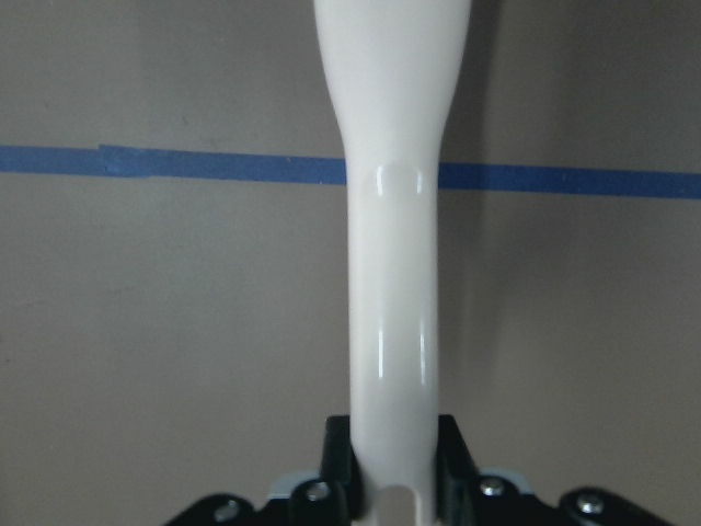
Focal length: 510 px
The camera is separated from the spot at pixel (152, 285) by 0.205 meters.
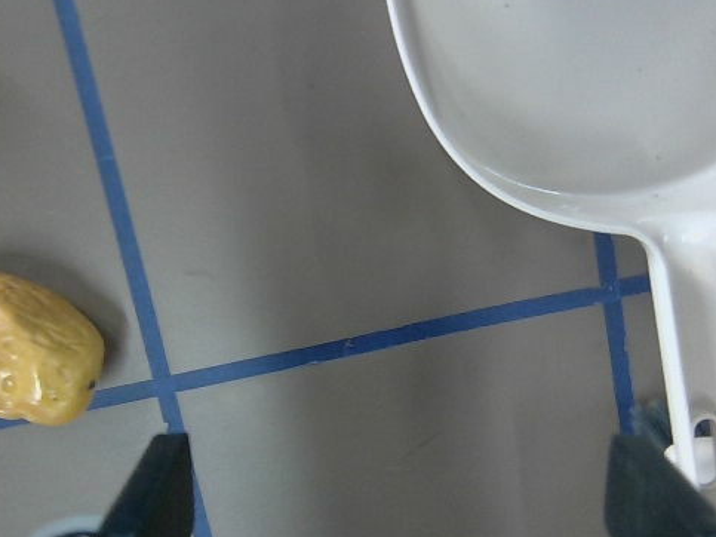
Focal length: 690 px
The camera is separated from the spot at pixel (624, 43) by 0.341 meters.
